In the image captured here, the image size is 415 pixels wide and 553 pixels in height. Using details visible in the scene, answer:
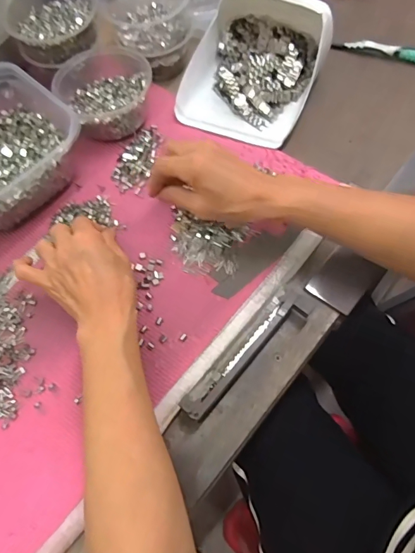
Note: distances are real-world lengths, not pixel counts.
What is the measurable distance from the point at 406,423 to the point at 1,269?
1.765ft

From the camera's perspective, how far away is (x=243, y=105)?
49.8 cm

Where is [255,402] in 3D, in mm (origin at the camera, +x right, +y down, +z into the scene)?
(44, 115, 367)

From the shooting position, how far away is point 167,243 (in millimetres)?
435

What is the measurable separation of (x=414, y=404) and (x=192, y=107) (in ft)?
1.594

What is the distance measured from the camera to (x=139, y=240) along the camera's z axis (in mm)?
440

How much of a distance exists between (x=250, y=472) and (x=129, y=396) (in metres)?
0.286

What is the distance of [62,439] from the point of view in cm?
35.6

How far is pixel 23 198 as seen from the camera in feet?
1.386

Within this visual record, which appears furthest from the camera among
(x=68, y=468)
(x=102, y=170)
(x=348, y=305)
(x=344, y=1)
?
(x=344, y=1)

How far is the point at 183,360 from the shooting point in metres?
0.381

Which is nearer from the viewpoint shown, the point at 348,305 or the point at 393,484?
the point at 348,305

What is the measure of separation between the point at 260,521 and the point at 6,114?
1.893 ft

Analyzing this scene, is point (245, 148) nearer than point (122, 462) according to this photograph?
No

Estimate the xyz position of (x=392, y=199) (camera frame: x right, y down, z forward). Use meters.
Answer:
(0.160, -0.067, 0.355)

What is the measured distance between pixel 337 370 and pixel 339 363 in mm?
11

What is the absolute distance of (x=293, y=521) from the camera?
0.479 meters

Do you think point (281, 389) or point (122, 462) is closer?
point (122, 462)

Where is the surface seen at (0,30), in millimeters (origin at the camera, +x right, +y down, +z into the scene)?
(-256, -305, 499)

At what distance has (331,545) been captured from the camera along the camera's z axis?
1.512ft

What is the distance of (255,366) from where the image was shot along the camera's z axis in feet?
1.266

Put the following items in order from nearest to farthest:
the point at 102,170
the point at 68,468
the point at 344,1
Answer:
the point at 68,468
the point at 102,170
the point at 344,1
